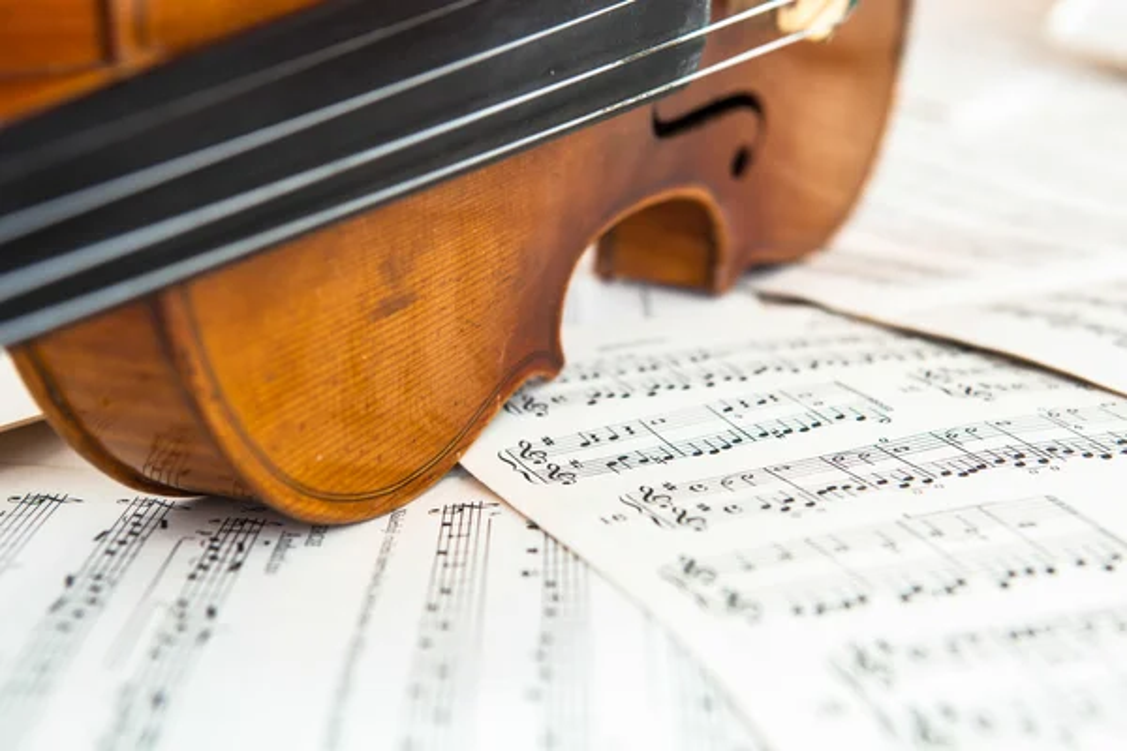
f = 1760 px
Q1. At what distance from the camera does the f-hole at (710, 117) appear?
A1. 48.1 centimeters

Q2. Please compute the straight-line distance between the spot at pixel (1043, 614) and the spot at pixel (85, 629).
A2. 19.9 centimeters

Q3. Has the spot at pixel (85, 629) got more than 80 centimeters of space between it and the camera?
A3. No

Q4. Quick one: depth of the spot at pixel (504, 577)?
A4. 38.1 centimeters

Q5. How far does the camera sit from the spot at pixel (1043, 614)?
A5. 36.2 centimeters

